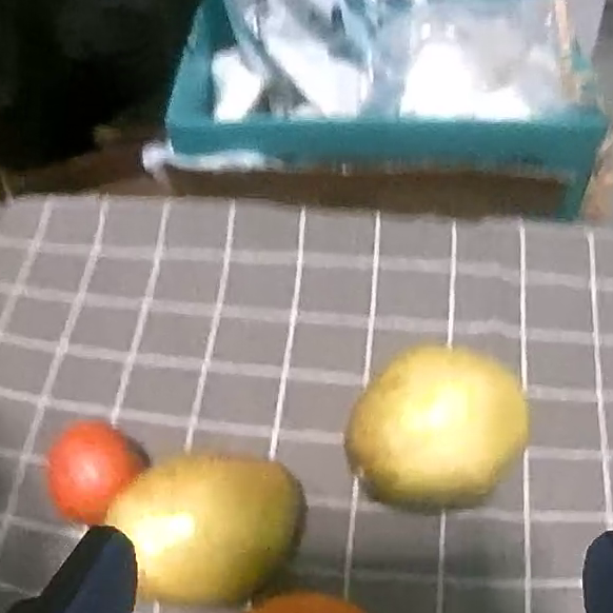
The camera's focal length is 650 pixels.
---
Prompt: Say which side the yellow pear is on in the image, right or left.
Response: Right.

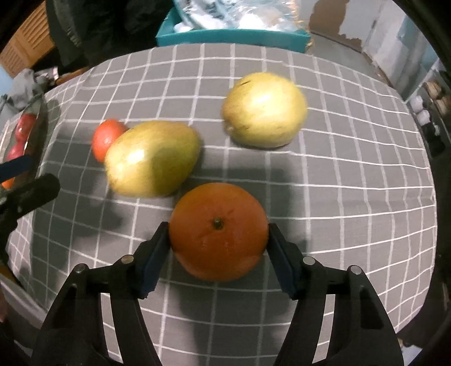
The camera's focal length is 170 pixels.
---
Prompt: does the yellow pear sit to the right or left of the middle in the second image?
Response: Left.

